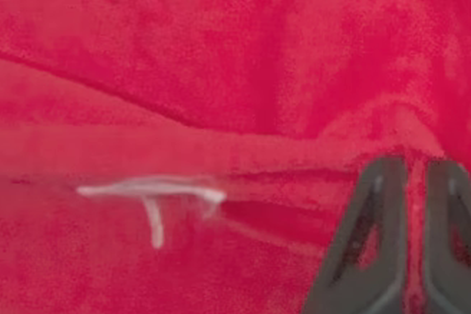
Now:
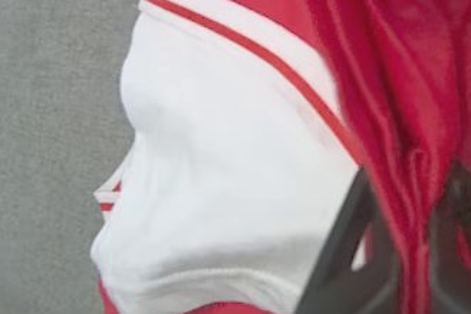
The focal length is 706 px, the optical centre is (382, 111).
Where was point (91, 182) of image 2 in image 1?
out of view
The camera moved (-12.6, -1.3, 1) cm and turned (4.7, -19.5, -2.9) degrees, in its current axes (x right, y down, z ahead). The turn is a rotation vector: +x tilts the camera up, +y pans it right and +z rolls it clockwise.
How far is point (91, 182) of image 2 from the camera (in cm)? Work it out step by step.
Same point in image 1: out of view, so can't triangulate
Depth by eye ≈ 31.6 cm
